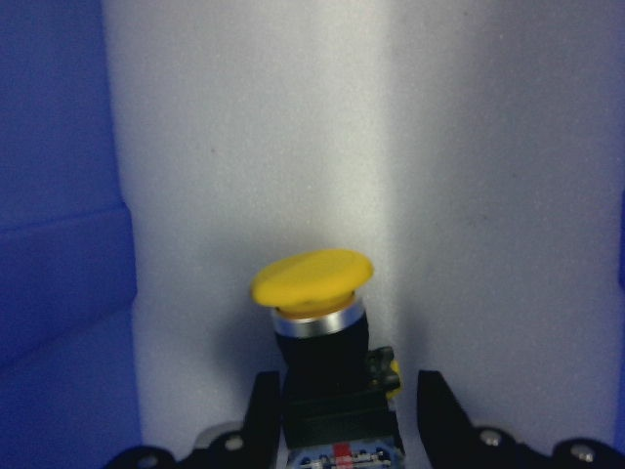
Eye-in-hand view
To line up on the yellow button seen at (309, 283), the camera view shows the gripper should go up.
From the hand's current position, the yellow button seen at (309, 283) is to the left.
